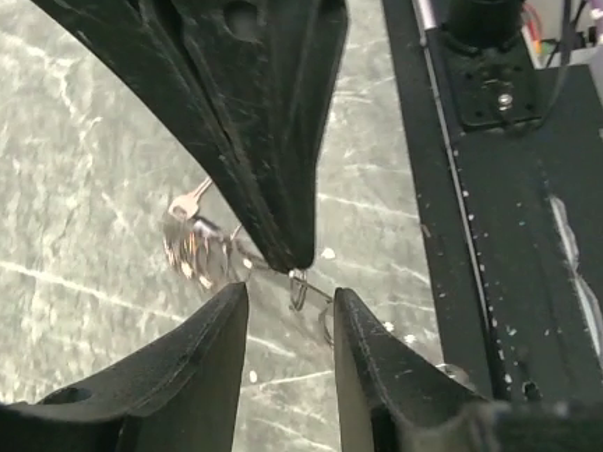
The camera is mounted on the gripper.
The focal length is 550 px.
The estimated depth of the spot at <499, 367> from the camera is 36 centimetres.
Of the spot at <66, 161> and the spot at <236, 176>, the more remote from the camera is the spot at <66, 161>.
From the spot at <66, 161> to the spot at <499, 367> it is 40 centimetres.
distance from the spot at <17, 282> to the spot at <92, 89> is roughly 20 centimetres
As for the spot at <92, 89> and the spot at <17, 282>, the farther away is the spot at <92, 89>.
